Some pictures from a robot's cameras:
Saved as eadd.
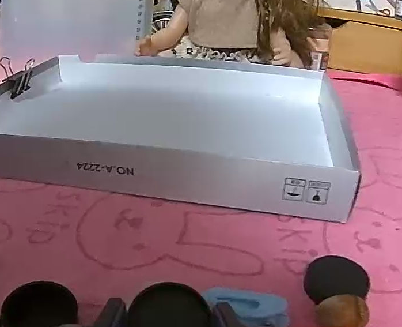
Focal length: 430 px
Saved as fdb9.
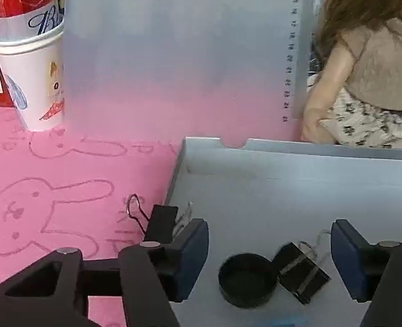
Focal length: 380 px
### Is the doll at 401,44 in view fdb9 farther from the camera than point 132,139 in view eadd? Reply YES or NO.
NO

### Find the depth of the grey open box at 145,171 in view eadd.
255 mm

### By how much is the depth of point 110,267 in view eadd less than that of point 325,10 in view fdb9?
87 mm

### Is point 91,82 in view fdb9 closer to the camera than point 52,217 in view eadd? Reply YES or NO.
NO

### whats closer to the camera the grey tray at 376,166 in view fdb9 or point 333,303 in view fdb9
point 333,303 in view fdb9

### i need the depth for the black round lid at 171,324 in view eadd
146 mm

